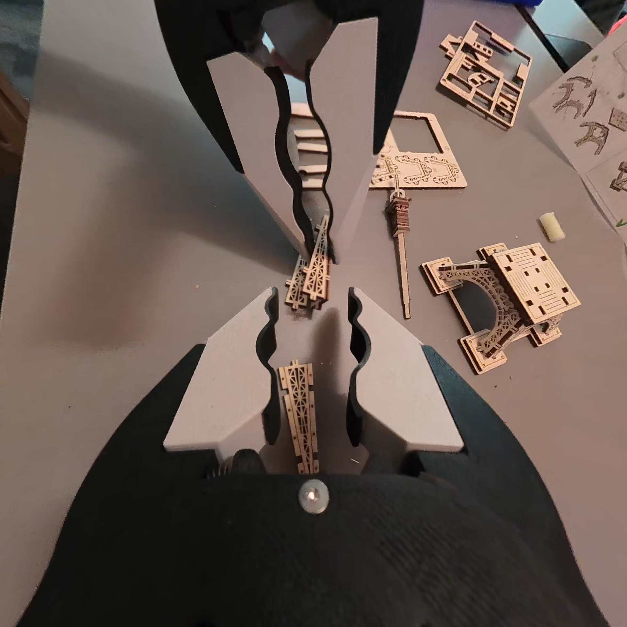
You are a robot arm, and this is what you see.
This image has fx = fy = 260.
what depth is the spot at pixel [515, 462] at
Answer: Approximately 5.9 cm
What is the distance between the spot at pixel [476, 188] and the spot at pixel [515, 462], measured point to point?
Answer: Approximately 25.3 cm
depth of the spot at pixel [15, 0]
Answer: Approximately 114.0 cm
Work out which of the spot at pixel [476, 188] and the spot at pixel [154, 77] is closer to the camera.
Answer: The spot at pixel [154, 77]
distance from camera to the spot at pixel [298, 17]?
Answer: Approximately 10.2 cm
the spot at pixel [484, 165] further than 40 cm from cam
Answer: No
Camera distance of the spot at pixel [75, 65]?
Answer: Approximately 19.0 cm
